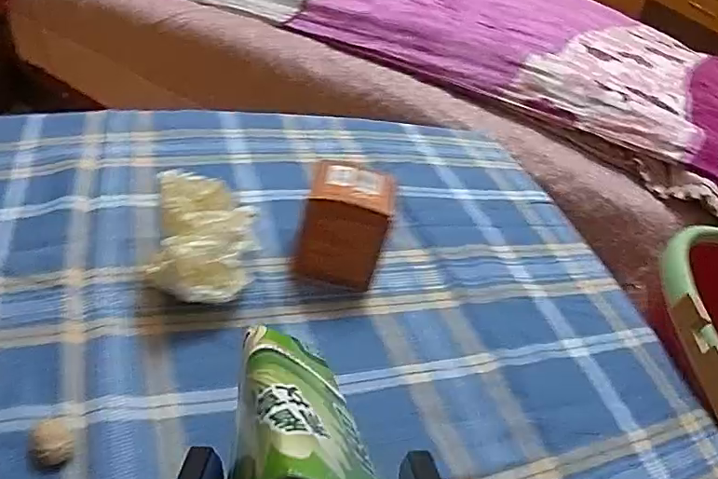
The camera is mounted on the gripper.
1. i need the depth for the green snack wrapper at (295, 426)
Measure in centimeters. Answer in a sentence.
Relative to the camera, the green snack wrapper at (295, 426) sits at a depth of 10.2 cm.
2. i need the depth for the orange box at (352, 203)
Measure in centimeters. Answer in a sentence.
Relative to the camera, the orange box at (352, 203) sits at a depth of 27.0 cm.
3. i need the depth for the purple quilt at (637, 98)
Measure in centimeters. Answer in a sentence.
Relative to the camera, the purple quilt at (637, 98) sits at a depth of 79.4 cm.
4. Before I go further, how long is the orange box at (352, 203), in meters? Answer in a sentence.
The physical length of the orange box at (352, 203) comes to roughly 0.063 m.
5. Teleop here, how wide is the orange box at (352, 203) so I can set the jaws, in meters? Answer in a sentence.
From the image, the width of the orange box at (352, 203) is estimated at 0.042 m.
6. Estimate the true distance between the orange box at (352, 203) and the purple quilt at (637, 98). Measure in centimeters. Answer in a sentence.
In the real scene, the orange box at (352, 203) and the purple quilt at (637, 98) are separated by 79.7 cm, point to point.
